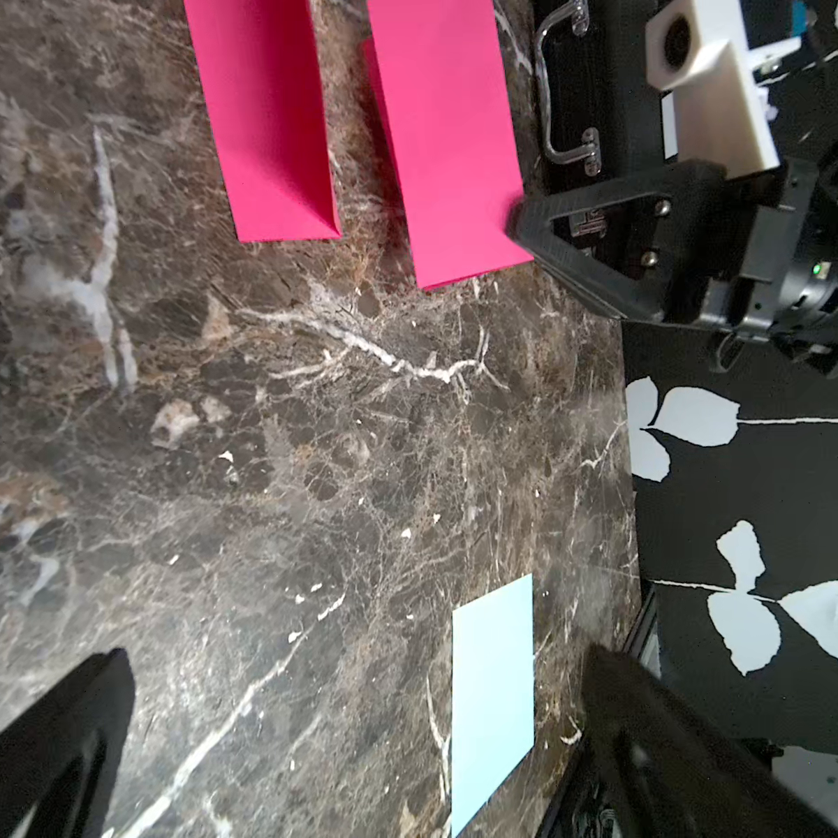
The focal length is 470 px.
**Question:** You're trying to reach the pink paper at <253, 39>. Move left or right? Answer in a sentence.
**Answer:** For alignment with the pink paper at <253, 39>, the direction of travel is left.

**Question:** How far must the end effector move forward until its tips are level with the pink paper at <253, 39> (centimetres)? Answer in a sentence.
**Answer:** The pink paper at <253, 39> lies ahead of the gripper tips, along the gripper axis, by 15.4 centimetres.

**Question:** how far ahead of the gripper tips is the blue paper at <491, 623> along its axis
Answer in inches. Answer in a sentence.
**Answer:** Looking down the gripper's axis, the fingertips are behind the blue paper at <491, 623> by 5.9 inches.

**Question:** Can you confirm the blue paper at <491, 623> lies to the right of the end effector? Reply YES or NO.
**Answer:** YES

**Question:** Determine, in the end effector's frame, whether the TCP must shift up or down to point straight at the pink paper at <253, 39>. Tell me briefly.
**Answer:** The gripper should go up.

